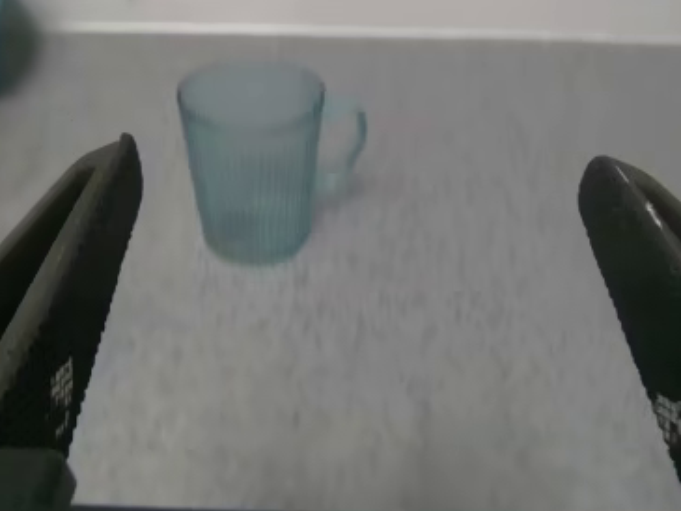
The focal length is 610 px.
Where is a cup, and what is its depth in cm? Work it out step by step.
Location: (256, 105)
Opposite edges: (264, 64), (296, 251)
Apparent size = sqrt((296 - 264)^2 + (251 - 64)^2) = 190 px
True size: about 12.1 cm
Distance from the camera = focal length * true size / apparent size = 610 * 12.1 / 190 = 38.8 cm
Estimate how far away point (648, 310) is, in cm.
9.6
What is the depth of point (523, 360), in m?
0.337
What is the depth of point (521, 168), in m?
0.479
